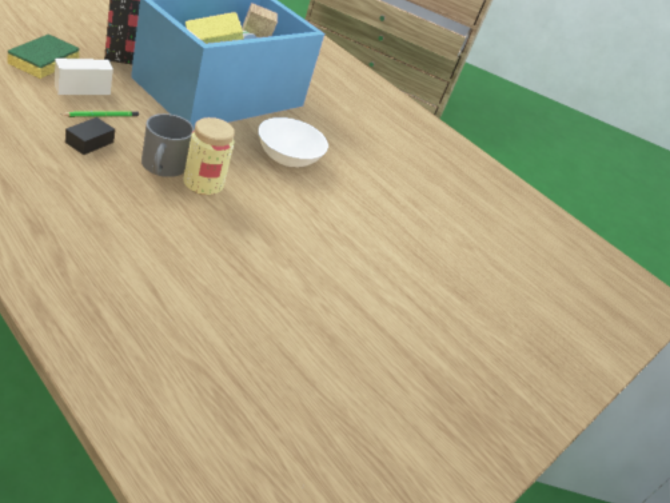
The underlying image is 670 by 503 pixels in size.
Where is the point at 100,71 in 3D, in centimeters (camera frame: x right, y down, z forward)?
(-43.0, -33.1, 118.8)

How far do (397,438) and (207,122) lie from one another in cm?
56.1

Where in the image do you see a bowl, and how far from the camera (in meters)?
[291,142], 1.274 meters

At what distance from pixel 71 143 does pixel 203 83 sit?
25.0cm

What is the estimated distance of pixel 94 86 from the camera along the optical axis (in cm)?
120.2

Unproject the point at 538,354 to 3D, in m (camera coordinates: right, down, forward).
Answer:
(0.317, 0.159, 1.038)

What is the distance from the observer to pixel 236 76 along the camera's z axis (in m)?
1.212

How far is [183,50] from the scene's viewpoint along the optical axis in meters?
1.151

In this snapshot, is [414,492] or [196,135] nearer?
[414,492]

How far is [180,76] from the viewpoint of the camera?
118.1 cm

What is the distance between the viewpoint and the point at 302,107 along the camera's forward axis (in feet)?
4.629

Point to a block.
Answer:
(259,22)

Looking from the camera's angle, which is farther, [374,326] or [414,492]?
[374,326]

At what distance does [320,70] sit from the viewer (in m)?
1.578

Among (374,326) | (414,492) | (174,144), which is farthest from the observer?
(174,144)

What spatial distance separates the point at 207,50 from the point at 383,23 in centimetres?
186.8

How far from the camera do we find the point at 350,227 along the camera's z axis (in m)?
1.140

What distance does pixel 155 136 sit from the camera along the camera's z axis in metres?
1.047

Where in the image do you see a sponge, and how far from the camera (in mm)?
[216,28], 1204 mm

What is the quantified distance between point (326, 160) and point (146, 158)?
0.356 meters
